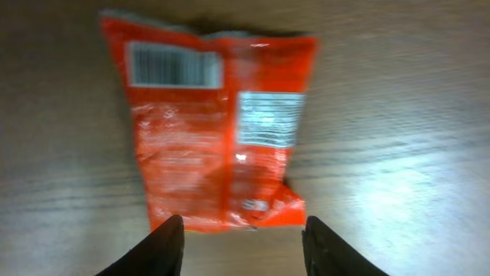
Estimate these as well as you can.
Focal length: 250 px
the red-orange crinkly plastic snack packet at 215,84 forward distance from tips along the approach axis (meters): 0.066
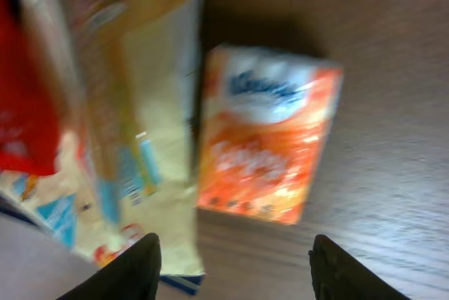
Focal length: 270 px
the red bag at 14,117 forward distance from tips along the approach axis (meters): 0.033
